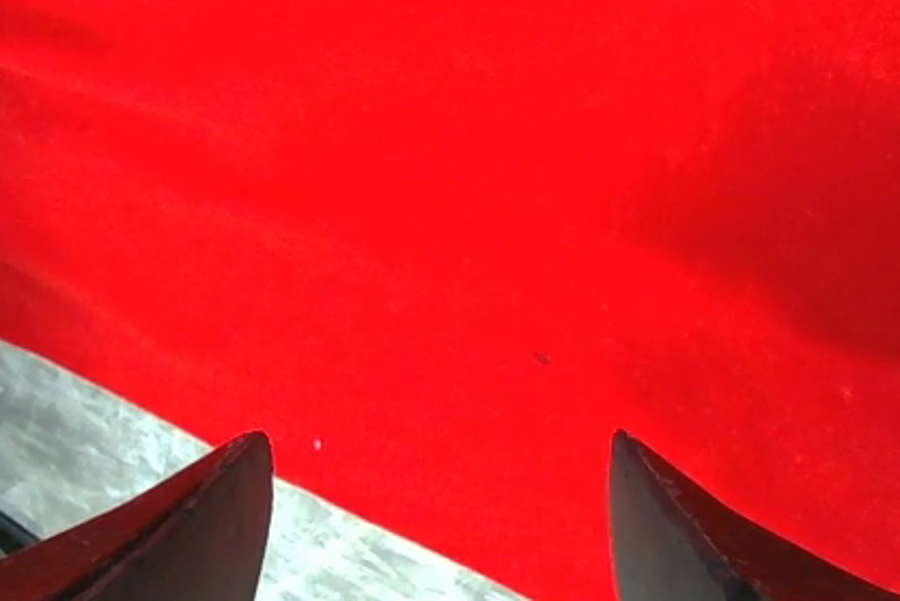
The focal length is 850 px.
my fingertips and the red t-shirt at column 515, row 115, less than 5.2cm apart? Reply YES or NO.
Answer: NO
